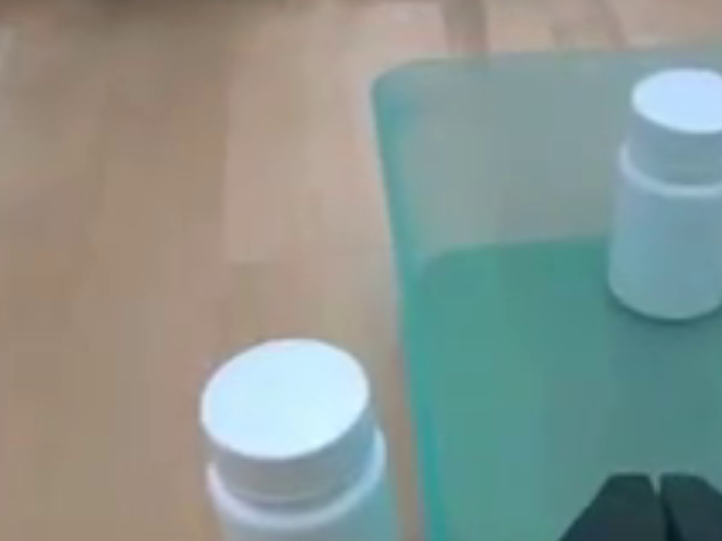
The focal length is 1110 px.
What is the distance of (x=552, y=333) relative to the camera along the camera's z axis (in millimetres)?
343

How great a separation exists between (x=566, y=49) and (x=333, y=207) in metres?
0.146

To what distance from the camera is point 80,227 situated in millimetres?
406

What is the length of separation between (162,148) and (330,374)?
222 millimetres

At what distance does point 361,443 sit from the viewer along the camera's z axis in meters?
0.234

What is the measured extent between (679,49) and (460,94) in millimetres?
112

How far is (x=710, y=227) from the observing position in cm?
31.6

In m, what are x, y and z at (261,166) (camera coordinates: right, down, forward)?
(-0.034, -0.038, 0.428)

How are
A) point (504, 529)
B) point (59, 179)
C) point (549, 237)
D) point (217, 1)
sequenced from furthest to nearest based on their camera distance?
point (217, 1) → point (59, 179) → point (549, 237) → point (504, 529)

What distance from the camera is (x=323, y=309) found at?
36.2 centimetres

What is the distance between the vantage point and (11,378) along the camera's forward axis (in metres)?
0.349

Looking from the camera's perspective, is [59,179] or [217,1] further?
[217,1]

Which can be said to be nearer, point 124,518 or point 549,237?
point 124,518

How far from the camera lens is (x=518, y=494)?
0.963 feet

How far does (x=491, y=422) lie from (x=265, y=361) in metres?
0.094

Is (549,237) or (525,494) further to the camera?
(549,237)

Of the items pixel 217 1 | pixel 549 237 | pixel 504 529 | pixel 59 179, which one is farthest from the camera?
pixel 217 1

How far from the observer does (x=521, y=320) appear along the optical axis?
34.9 centimetres

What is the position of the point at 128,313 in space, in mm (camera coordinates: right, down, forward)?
(-71, 14, 368)

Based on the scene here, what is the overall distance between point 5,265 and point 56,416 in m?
0.077

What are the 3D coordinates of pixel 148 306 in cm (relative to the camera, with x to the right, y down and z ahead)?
(-6.5, 1.2, 37.0)

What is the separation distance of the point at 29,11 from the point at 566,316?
30.9cm

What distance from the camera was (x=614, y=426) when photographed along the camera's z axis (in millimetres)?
310
